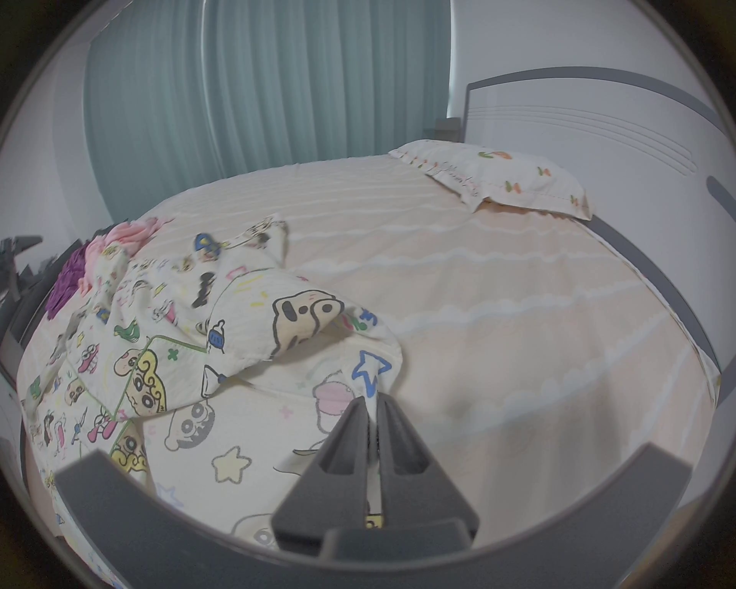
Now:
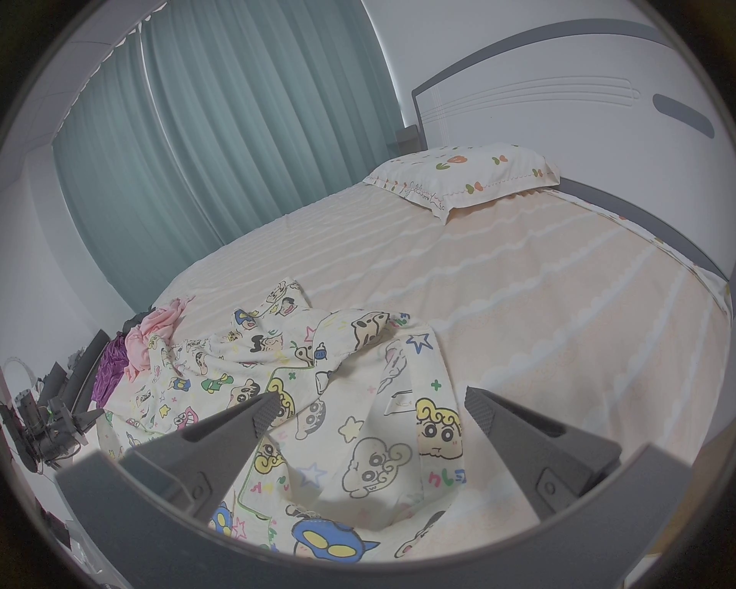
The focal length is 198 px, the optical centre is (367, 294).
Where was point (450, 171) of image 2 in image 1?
[493, 162]
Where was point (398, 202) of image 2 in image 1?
[423, 179]
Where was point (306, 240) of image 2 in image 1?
[311, 187]
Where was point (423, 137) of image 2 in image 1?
[463, 131]
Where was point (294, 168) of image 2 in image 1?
[322, 121]
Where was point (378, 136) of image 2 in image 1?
[417, 118]
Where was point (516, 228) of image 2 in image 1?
[548, 242]
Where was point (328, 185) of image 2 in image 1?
[350, 148]
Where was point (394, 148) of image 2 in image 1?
[430, 134]
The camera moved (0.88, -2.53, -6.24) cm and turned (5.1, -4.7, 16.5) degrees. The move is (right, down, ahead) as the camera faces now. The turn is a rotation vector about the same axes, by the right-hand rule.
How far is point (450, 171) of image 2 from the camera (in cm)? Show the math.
Match in image 1: (493, 162)
Lens distortion: too large to triangulate
Estimated depth ≈ 37.4 cm
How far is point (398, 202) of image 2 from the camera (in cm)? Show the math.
Match in image 1: (423, 179)
Lens distortion: too large to triangulate
Estimated depth ≈ 54.5 cm
